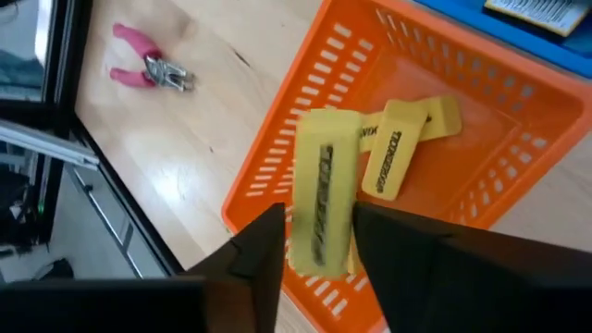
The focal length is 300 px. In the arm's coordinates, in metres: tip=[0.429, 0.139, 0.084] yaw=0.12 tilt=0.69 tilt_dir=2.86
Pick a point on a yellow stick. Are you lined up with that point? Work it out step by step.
Yellow stick: at (323, 203)
Spot straight below the gripper: (323, 216)
Error right in the image ~ 0.003 m
Error up in the image ~ 0.006 m
Image right, in the arm's axes = (cos(yaw), sin(yaw)) = (cos(0.12), sin(0.12)) = (0.993, 0.120)
Image up, in the arm's axes = (-sin(yaw), cos(yaw)) = (-0.120, 0.993)
Move = error right * image right + error up * image up = 0.003 * (0.993, 0.120) + 0.006 * (-0.120, 0.993) = (0.002, 0.006) m
Target = tip + move = (0.429, 0.139) + (0.002, 0.006) = (0.431, 0.145) m
Distance to move = sqrt(0.002**2 + 0.006**2) = 0.006 m
Lined up (within 0.02 m)? 0.006 < 0.02, so yes
